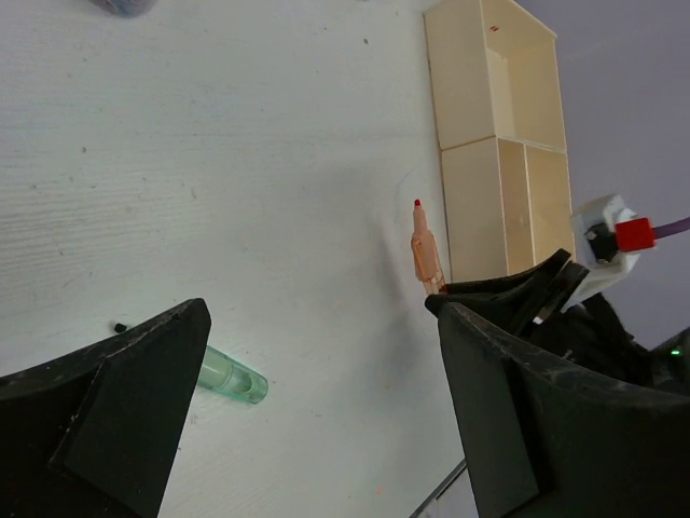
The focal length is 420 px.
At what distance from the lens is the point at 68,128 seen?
0.781ft

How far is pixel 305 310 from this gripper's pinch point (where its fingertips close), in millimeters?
204

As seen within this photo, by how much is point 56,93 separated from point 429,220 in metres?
0.36

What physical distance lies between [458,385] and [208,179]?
232 mm

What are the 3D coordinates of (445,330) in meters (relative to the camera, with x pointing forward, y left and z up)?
(0.141, -0.036, -0.023)

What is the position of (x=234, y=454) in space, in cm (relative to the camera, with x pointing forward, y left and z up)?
(30.0, 7.3, -13.7)

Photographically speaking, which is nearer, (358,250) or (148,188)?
(148,188)

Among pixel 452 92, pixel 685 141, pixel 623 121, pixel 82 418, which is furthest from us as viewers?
pixel 623 121

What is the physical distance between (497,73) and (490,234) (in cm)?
29.6

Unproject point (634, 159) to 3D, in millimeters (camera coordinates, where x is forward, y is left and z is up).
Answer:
(655, -466, 162)

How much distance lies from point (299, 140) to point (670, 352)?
0.30m

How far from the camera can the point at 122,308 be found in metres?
0.25

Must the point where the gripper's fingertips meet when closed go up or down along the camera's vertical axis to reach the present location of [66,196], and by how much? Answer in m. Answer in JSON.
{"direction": "up", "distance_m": 0.054}

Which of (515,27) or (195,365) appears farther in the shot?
(515,27)

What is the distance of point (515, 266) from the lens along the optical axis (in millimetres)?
517

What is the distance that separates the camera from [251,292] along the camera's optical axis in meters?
0.32

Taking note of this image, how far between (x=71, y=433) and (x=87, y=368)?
0.01 metres

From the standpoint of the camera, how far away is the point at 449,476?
0.48m

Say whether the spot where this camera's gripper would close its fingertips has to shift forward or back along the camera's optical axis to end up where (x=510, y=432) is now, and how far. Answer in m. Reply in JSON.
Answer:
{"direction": "back", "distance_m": 0.060}

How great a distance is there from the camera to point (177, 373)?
0.12 metres

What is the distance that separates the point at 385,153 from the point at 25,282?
0.33 meters

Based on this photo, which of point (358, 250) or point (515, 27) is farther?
point (515, 27)

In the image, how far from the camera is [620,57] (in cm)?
63.7

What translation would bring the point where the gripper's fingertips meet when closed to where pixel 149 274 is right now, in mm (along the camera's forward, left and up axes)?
(116, 113, 9)

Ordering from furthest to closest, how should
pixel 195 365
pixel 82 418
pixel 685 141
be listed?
pixel 685 141
pixel 195 365
pixel 82 418

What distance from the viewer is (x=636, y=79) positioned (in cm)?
63.0

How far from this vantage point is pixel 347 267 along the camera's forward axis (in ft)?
1.27
